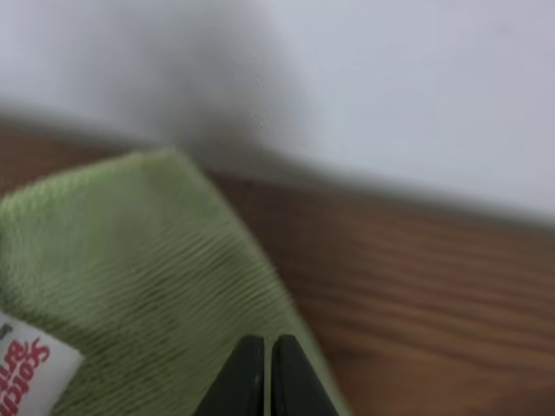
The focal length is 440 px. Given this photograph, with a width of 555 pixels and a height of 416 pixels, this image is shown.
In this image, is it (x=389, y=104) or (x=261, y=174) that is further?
(x=261, y=174)

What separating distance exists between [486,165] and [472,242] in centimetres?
4.5

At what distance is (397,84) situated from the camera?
0.597 feet

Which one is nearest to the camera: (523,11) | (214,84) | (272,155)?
(523,11)

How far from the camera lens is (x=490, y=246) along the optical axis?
208 mm

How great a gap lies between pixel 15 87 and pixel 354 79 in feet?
0.471

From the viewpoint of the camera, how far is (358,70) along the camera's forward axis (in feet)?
0.576

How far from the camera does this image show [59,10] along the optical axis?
156mm

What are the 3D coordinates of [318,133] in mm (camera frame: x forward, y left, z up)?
(210, -19, 35)

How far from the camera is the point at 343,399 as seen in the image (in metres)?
0.159

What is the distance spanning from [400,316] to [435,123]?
3.46 inches

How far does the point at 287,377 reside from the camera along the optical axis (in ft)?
0.237

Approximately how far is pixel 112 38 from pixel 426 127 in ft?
0.459

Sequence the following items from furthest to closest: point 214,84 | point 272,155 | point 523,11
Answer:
point 272,155, point 214,84, point 523,11

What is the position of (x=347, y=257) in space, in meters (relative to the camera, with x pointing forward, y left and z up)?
(0.185, -0.029, -0.021)

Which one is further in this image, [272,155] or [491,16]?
[272,155]

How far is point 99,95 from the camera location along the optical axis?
19.0cm

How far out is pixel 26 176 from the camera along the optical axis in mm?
162

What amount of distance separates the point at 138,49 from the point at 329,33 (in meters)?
0.074

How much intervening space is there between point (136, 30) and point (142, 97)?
1.36 inches

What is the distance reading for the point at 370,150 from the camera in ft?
0.711

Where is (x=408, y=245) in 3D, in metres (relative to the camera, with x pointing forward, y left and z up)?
(0.196, -0.058, -0.016)
